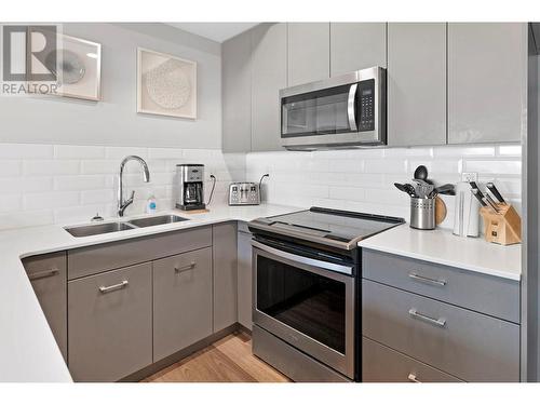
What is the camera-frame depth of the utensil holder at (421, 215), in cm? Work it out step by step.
Opposite edges: (423, 197), (423, 230)
Physical span parallel to the image plane ≈ 17.5 cm
Span in pixels = 230 − 197 = 33 px
Focal length ≈ 310 px
Distance from the camera = focal length × physical span / span in pixels = 310 × 17.5 / 33 = 164.4 cm
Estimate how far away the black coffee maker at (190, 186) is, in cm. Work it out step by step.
Opposite edges: (190, 163), (190, 210)
Physical span parallel to the image plane ≈ 36.0 cm
Span in pixels = 210 − 163 = 47 px
Distance from the camera = focal length × physical span / span in pixels = 310 × 36.0 / 47 = 237.4 cm
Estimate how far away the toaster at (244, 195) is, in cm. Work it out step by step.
Opposite edges: (228, 193), (260, 193)
Physical span parallel to the image plane ≈ 26.9 cm
Span in pixels = 260 − 228 = 32 px
Distance from the camera = focal length × physical span / span in pixels = 310 × 26.9 / 32 = 260.6 cm
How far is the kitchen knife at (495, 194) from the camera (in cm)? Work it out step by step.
Opposite edges: (487, 182), (504, 203)
Physical span parallel to the image plane ≈ 12.6 cm
Span in pixels = √((504 − 487)² + (203 − 182)²) = 27 px
Distance from the camera = focal length × physical span / span in pixels = 310 × 12.6 / 27 = 144.7 cm
